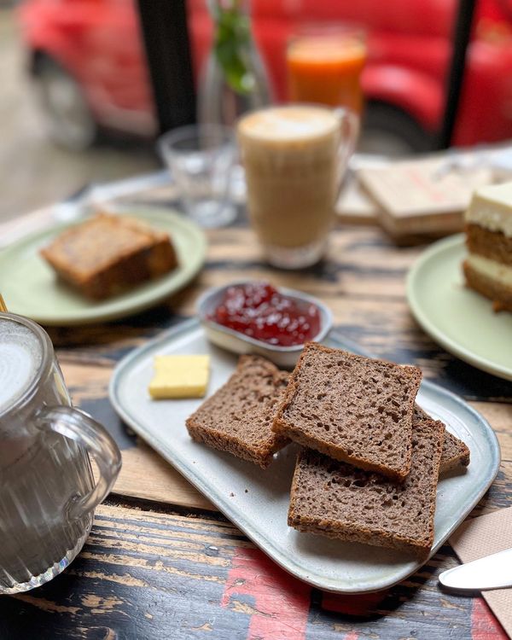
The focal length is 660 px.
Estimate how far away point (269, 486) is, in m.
0.339
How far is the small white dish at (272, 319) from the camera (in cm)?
42.5
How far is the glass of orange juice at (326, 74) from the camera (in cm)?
64.6
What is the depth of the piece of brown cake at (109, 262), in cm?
51.7
